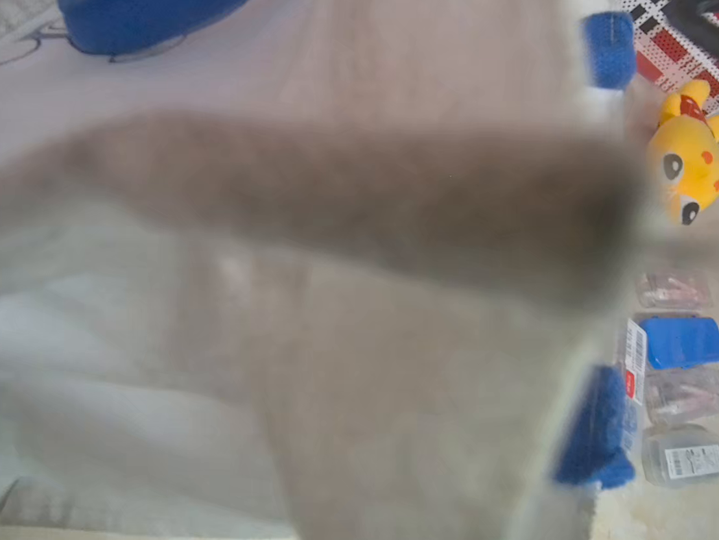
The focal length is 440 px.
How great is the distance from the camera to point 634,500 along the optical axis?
0.397 meters

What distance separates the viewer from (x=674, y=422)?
0.446 metres

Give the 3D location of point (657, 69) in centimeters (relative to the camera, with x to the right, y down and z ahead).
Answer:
(51.0, -32.1, 71.1)

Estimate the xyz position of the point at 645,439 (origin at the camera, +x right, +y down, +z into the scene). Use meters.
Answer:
(0.283, 0.156, 0.422)

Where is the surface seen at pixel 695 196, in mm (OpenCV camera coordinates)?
(411, -84, 511)

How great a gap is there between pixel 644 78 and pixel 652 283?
36.7 centimetres

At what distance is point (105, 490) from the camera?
215 millimetres

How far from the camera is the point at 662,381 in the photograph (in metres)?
0.454

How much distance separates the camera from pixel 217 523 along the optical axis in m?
0.233

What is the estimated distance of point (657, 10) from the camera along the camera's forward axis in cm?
62.9

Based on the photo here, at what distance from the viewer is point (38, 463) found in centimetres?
20.8

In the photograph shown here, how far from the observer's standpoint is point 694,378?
1.572 ft

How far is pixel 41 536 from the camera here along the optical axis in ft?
0.696
